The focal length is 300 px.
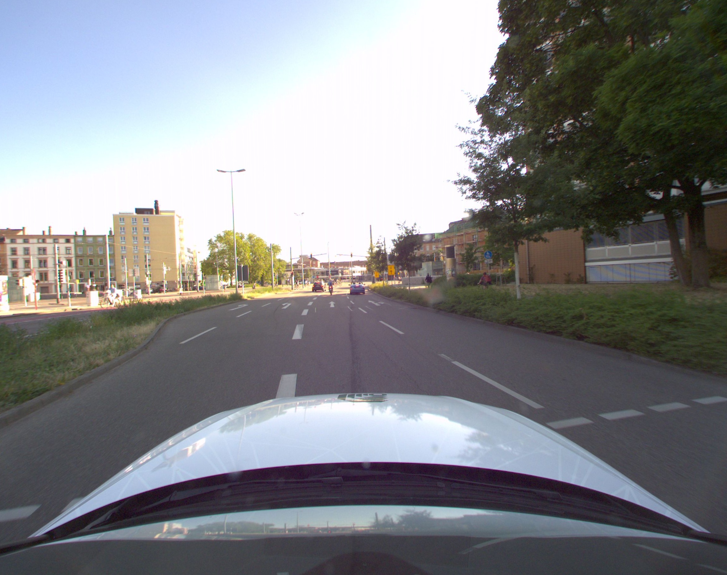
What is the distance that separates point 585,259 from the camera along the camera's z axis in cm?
2515

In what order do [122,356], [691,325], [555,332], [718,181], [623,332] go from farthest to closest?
[718,181] → [555,332] → [122,356] → [623,332] → [691,325]

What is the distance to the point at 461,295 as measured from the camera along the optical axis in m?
13.0

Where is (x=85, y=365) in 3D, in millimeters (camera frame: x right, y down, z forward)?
(-4931, 1360, 5303)

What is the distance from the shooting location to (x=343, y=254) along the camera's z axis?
171ft

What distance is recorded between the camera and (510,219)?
375 inches

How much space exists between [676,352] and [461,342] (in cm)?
356

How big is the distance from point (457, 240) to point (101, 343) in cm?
6485

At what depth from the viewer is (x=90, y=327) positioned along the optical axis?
10.4 m

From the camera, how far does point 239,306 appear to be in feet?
67.1

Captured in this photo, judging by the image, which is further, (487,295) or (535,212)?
(487,295)

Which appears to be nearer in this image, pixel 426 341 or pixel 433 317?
pixel 426 341

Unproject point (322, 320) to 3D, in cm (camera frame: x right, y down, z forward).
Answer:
(-166, 128, 1216)

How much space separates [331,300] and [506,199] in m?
17.1

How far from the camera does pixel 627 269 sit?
75.1 ft

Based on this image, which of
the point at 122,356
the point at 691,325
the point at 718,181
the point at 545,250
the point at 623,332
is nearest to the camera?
the point at 691,325

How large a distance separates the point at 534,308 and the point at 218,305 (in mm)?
18735

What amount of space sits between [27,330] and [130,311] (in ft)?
14.4

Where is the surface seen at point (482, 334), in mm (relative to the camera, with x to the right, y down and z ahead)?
(3167, 1234, 8159)

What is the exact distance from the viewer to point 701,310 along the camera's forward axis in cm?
533

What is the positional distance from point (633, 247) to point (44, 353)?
31585 millimetres

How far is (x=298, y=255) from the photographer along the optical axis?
165 feet

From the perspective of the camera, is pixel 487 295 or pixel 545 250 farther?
pixel 545 250
